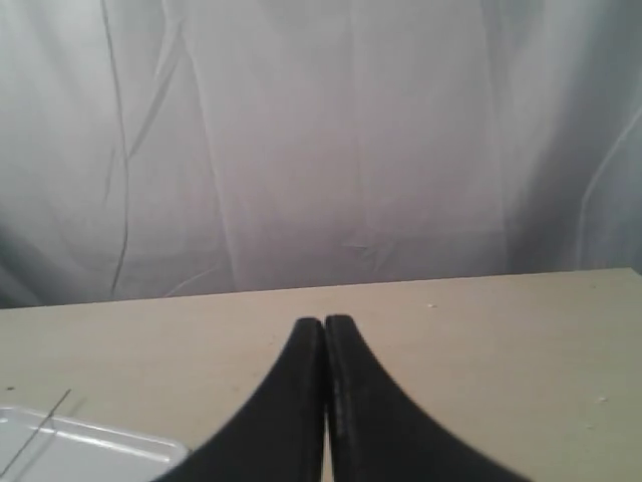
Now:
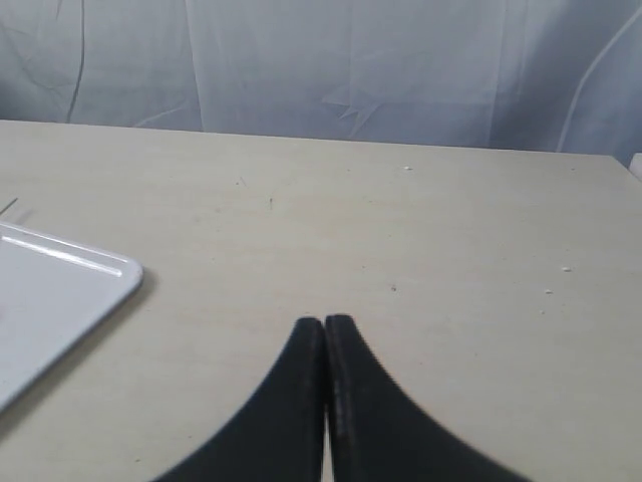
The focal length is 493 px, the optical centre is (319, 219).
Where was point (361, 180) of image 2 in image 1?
[388, 324]
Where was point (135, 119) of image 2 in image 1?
[173, 284]
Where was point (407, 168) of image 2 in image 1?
[431, 306]
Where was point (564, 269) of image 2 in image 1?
[602, 402]
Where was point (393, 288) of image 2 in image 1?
hidden
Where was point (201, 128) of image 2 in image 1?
[233, 284]
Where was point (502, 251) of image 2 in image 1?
[536, 389]
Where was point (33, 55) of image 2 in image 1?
[81, 240]
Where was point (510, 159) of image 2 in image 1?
[529, 284]
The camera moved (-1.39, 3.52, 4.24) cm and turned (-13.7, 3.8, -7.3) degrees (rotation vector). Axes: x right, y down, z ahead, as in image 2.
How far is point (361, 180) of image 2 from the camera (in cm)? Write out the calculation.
In image 1: (388, 324)
Lens distortion: small
With the camera's turn undone = (388, 324) rotated by (13.7, -3.8, 7.3) degrees = (348, 210)
Disparity in y = 210 − 180 = 30 px
Pixels from centre = 210 − 219 = -9 px
Depth = (focal length × move down − pixels from centre × move ahead) ÷ disparity = (493 × 3.52 − (-9) × 4.24) ÷ 30 = (1735.36 − (-38.16)) ÷ 30 = 1773.52 ÷ 30 = 59.1 cm
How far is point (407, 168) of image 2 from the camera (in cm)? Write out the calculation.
In image 1: (431, 306)
Lens distortion: small
With the camera's turn undone = (431, 306) rotated by (13.7, -3.8, 7.3) degrees = (391, 198)
Disparity in y = 198 − 168 = 30 px
Pixels from centre = 198 − 219 = -21 px
Depth = (focal length × move down − pixels from centre × move ahead) ÷ disparity = (493 × 3.52 − (-21) × 4.24) ÷ 30 = (1735.36 − (-89.04)) ÷ 30 = 1824.4 ÷ 30 = 60.8 cm
